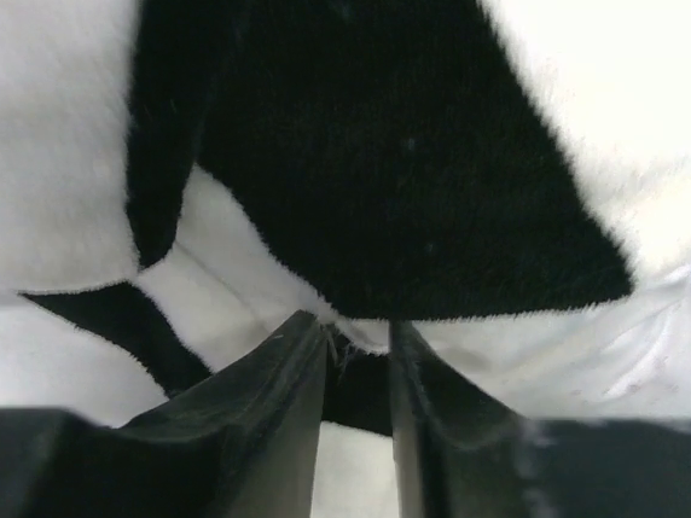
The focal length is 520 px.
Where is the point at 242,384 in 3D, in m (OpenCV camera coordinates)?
(-0.018, 0.022, 0.092)

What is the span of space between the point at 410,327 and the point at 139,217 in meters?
0.068

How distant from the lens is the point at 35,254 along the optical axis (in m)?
0.126

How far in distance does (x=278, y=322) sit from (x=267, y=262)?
0.018 m

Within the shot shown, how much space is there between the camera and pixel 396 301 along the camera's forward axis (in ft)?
0.403

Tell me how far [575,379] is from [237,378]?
10.2 cm

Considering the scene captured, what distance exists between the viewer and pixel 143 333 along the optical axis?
137mm

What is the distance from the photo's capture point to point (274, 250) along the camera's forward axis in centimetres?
12.6

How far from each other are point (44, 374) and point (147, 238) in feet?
0.157

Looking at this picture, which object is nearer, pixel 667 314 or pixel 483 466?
pixel 483 466

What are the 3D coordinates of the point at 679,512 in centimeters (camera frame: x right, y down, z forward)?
(1.9, 1.5, 2.9)

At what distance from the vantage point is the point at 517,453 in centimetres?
3.2

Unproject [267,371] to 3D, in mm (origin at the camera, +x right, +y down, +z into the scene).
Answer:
(-14, 21, 97)

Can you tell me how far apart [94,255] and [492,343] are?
0.334ft

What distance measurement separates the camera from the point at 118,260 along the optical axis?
0.422ft

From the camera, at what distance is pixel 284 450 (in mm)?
81

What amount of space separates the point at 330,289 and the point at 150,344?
0.167 ft

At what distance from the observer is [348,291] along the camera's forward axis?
12.5 cm

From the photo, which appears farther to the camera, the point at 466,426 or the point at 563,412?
the point at 563,412

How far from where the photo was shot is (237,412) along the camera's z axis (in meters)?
0.078

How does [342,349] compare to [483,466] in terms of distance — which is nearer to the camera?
[483,466]
